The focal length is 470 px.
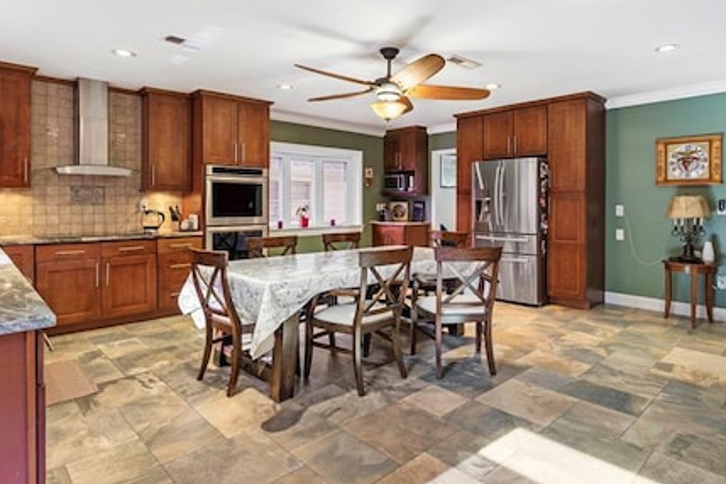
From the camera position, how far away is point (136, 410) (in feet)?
9.52

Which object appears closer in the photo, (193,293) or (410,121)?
(193,293)

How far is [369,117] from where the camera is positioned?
646 centimetres

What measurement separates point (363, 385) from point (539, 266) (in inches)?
116

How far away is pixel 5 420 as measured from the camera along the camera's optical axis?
1.40m

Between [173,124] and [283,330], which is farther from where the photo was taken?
[173,124]

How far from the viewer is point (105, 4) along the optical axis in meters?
2.80

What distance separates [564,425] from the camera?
8.41 feet

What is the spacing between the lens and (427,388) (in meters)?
3.10

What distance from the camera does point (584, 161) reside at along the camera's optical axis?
15.8 ft

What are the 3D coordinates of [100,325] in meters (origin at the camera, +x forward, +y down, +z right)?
(4.64, 0.74, -2.38)

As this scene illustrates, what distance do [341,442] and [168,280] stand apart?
313 centimetres

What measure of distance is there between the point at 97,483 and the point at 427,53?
10.6 ft

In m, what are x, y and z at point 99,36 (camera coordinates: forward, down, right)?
(3.38, -1.47, -1.86)

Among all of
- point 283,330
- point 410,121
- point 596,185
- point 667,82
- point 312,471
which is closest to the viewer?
point 312,471

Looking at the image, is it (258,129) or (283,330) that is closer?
(283,330)

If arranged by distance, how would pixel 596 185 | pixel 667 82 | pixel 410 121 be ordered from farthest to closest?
pixel 410 121 → pixel 596 185 → pixel 667 82

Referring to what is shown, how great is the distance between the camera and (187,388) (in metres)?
3.20

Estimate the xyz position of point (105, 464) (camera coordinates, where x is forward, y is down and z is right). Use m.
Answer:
(2.37, 1.00, -1.16)

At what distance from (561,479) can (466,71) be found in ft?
10.5

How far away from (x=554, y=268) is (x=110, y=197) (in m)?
4.79

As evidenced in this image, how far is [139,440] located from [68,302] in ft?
7.82

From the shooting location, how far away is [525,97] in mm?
4975
